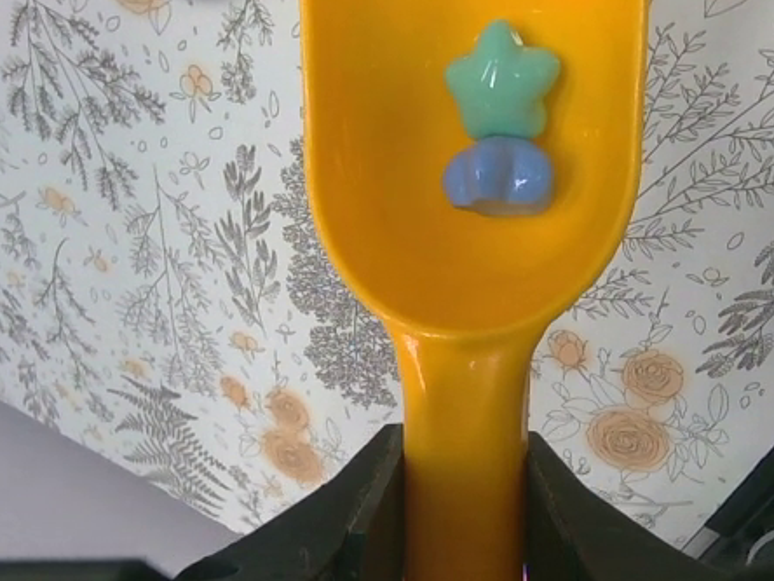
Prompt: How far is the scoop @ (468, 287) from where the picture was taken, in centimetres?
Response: 12.2

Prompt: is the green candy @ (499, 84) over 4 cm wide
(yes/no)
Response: No

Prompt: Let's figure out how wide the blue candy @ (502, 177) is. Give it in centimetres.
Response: 1.3

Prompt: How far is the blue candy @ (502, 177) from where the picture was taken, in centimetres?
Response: 11.9

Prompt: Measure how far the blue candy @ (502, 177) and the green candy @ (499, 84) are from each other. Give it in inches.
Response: 0.6

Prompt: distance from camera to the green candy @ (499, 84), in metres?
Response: 0.118

